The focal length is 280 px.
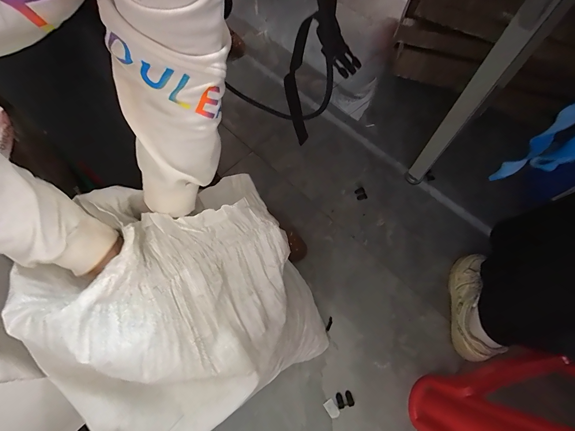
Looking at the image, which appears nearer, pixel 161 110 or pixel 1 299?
pixel 161 110

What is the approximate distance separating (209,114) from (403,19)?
898 mm

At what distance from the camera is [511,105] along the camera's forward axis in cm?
86.7

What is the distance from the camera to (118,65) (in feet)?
0.836

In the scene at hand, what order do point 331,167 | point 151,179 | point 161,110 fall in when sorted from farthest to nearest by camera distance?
point 331,167 → point 151,179 → point 161,110

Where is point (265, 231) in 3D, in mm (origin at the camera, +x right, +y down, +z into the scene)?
(-29, 20, 357)

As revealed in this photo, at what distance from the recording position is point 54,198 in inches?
12.32

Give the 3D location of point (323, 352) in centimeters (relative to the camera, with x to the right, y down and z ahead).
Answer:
(8.6, 32.5, 65.7)

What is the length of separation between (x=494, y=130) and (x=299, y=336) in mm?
976

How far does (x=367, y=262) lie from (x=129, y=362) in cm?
57.8

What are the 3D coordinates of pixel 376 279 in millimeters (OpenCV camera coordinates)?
(230, 166, 716)

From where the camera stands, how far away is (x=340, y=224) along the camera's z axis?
2.589ft

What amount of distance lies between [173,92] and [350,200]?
641 mm

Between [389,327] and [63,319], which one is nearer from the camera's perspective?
[63,319]

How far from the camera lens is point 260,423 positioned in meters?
0.602

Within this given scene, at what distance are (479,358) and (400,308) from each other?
18.0 cm

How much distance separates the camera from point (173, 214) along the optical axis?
324 millimetres

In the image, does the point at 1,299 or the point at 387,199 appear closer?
the point at 1,299

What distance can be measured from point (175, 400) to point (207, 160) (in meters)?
0.325

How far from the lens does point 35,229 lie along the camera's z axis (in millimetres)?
286

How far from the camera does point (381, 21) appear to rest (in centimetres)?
122.5

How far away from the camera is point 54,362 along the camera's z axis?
1.085 ft

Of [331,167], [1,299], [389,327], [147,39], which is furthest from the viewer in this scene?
[331,167]
